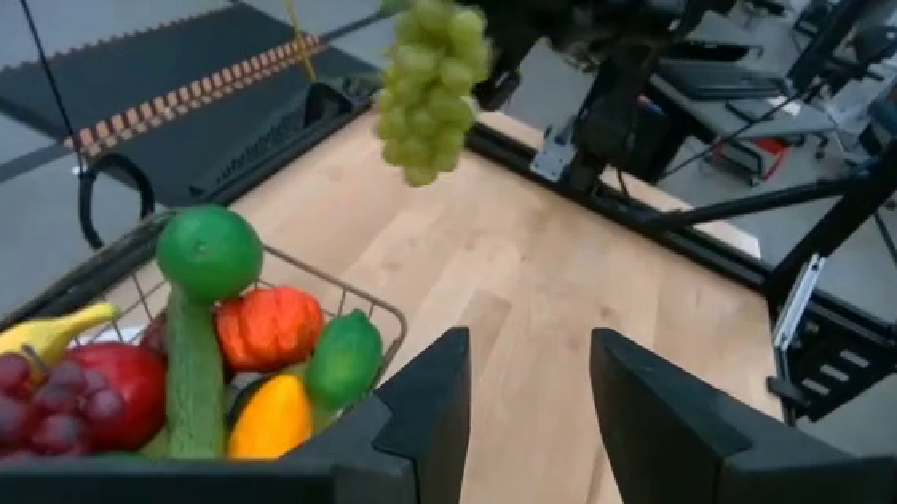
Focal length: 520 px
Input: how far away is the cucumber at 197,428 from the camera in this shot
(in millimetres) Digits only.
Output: 307
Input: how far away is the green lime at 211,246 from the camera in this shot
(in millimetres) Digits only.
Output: 339
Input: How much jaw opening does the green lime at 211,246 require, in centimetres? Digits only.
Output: 6.4
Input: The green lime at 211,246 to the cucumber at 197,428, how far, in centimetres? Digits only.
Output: 11.5
